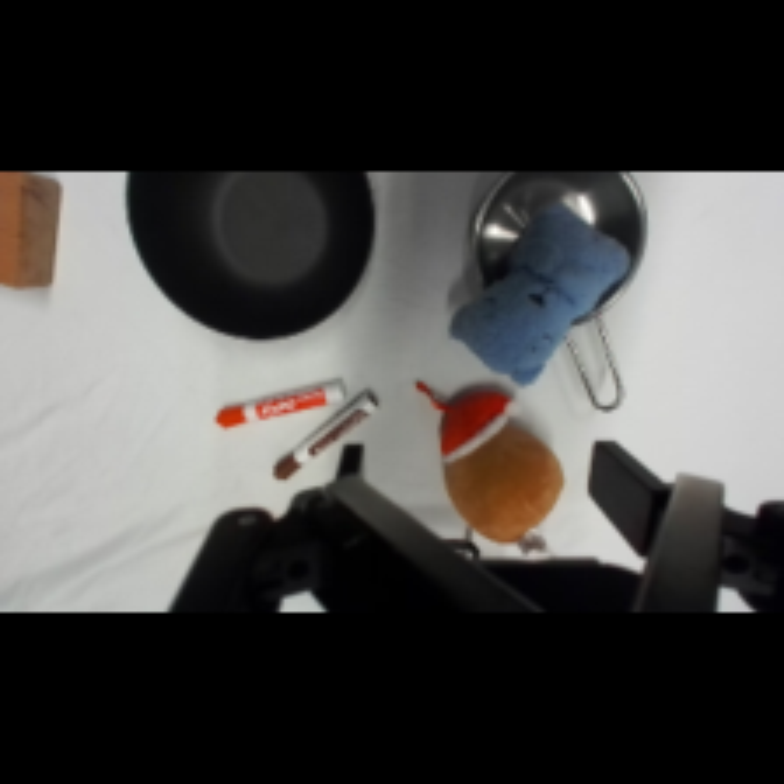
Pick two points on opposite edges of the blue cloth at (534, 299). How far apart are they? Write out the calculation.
Real size ≈ 12.8 cm
Edges: (481, 360), (595, 231)
Size in the image = √((595 − 481)² + (360 − 231)²) = 172 px
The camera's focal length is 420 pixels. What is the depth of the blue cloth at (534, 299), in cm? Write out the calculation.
Distance = focal length × real size / size in the image = 420 × 12.8 / 172 = 31.3 cm
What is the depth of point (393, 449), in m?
0.422
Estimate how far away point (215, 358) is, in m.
0.391
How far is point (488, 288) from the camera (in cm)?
31.6
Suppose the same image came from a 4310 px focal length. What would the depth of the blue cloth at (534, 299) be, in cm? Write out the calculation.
Distance = focal length × real size / size in the image = 4310 × 12.8 / 172 = 320.7 cm
